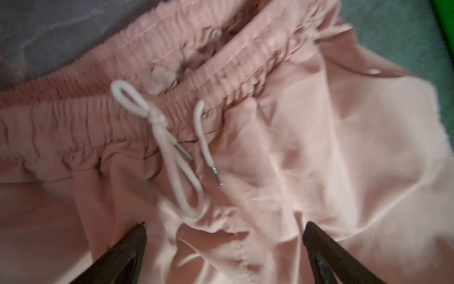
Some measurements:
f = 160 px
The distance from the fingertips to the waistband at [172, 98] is 4 inches.
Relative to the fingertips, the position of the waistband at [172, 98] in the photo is higher.
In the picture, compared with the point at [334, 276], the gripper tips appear higher.
